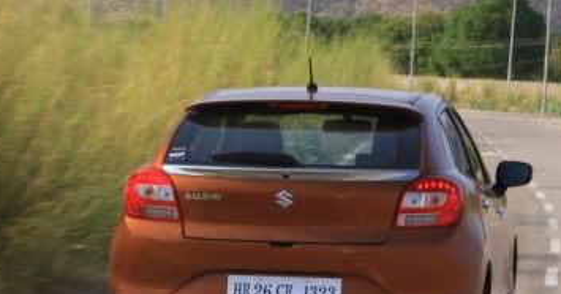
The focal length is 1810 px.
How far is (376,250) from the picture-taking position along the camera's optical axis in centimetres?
816

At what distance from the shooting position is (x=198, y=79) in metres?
19.0

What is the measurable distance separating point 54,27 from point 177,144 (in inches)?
154

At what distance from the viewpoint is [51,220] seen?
12.5m

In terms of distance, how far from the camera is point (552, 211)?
23.1 m

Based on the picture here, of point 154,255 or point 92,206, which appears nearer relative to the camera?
point 154,255

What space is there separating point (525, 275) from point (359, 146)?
6.75 metres

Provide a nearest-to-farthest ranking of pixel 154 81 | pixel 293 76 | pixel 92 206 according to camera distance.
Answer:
pixel 92 206 → pixel 154 81 → pixel 293 76

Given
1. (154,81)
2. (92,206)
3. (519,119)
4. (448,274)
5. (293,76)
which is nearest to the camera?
(448,274)

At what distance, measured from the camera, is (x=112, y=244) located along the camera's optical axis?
853cm

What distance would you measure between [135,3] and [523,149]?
2537 centimetres

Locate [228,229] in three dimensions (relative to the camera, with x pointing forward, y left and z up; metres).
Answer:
(8.25, 0.24, -0.38)

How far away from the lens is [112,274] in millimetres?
8485

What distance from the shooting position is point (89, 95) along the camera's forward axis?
534 inches

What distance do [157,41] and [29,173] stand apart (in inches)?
260

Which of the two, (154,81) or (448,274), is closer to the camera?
(448,274)

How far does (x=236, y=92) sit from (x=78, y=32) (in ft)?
13.8

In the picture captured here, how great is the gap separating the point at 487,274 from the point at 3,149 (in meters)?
3.93

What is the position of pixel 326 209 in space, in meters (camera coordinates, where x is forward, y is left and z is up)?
(8.20, -0.21, -0.28)

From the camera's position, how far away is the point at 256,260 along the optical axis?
26.9 ft

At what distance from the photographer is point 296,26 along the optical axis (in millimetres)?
28662

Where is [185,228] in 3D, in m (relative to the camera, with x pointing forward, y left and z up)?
(8.31, 0.44, -0.37)

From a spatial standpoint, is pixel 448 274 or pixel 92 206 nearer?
pixel 448 274
